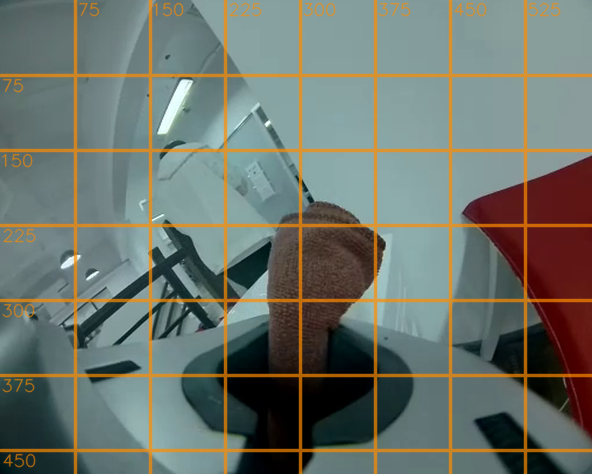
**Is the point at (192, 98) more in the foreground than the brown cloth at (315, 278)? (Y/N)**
N

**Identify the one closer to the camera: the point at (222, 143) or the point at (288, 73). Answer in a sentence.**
Weighing the point at (222, 143) against the point at (288, 73) for camera distance, the nearer is the point at (288, 73).

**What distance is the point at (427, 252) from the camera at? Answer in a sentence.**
Along the camera's viewing axis, the point at (427, 252) is 417 millimetres out.

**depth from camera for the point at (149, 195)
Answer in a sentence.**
Along the camera's viewing axis, the point at (149, 195) is 3000 millimetres out.

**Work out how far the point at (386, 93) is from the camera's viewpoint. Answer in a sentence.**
From the look of it, the point at (386, 93) is 285 millimetres from the camera.

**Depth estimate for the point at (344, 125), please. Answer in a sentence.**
From the look of it, the point at (344, 125) is 362 millimetres from the camera.

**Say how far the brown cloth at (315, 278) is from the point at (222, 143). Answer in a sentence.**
The distance from the brown cloth at (315, 278) to the point at (222, 143) is 3529 millimetres.

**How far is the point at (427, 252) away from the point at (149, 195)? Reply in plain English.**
Straight-line distance, the point at (427, 252) to the point at (149, 195): 4369 millimetres.

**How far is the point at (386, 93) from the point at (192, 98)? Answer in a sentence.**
The distance separating the point at (386, 93) and the point at (192, 98) is roughly 3592 millimetres.

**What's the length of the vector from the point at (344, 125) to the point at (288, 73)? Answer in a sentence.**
The 3D distance between the point at (344, 125) and the point at (288, 73) comes to 203 millimetres.

